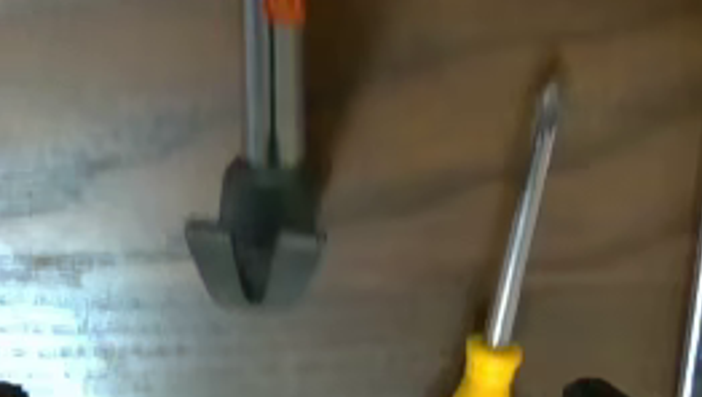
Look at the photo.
Any idea how far the spot at (167, 328) is from the spot at (180, 97)? I need it in centimeters.
4.7 cm.
How distant is the spot at (296, 30) from the spot at (127, 81)? I need it in centimeters.
4.5 cm.
How much extra depth does the spot at (127, 81) have over the spot at (296, 30)? I need it in centimeters.
3.0 cm.
What's the camera depth reading for the spot at (475, 173)? I need it in centimeters.
16.7 cm.
Compute the depth of the spot at (172, 162) in camera coordinates. I need it in centimeters.
16.2 cm.
How far away from the viewer does the spot at (180, 97) sit? I need it in centimeters.
15.8 cm.
Find the distance between the spot at (167, 328) and the camera. I need it in centimeters.
17.3 cm.
